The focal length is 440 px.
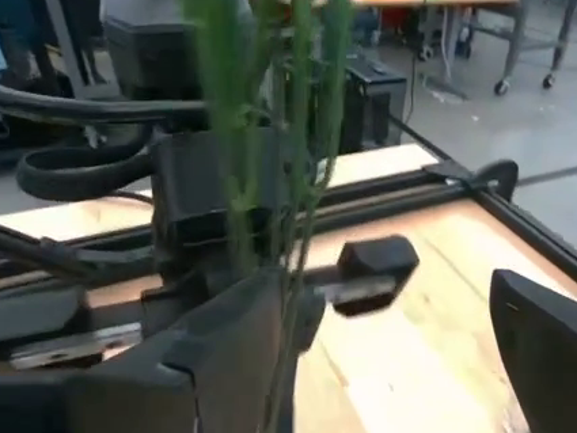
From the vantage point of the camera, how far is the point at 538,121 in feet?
9.320

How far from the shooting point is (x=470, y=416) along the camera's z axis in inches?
13.58

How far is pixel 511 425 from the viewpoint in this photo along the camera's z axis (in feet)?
1.098

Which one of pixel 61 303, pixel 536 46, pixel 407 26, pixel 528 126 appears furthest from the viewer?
pixel 407 26

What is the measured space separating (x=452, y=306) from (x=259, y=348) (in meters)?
0.406

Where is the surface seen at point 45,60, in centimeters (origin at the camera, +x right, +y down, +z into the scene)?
(-116.5, -76.0, 227.1)

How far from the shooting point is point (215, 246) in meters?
0.181

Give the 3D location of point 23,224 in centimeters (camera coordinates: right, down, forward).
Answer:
(-32.2, 0.9, 58.5)

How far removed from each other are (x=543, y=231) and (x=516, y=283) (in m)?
0.507

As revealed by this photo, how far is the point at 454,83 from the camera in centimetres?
347.9

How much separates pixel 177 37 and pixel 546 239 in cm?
49.7

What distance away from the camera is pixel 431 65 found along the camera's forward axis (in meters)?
3.865

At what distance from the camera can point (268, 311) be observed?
0.290 ft

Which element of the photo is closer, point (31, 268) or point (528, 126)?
point (31, 268)

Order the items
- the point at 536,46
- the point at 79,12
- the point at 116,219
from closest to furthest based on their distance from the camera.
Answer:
the point at 116,219 → the point at 79,12 → the point at 536,46

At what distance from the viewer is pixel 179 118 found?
16.7 cm

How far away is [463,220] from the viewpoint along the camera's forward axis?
0.566 metres

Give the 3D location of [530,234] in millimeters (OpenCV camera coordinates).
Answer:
(306, 23, 519)

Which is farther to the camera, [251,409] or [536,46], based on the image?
[536,46]

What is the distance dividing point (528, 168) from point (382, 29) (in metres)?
2.583

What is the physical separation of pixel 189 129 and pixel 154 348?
11.9 centimetres

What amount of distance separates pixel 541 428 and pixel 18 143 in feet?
8.989

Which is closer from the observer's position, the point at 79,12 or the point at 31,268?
the point at 31,268
